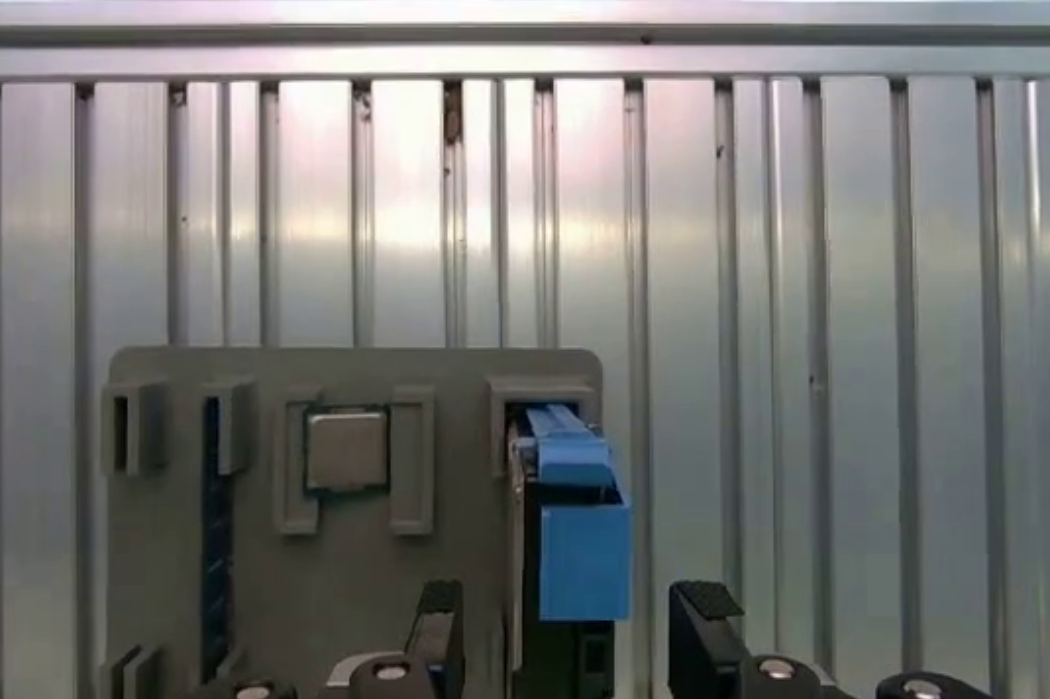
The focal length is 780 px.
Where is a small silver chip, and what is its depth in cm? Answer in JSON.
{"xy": [348, 450], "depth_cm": 31.8}
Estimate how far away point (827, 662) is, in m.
0.340
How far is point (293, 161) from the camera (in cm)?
33.8
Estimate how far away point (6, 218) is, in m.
0.333
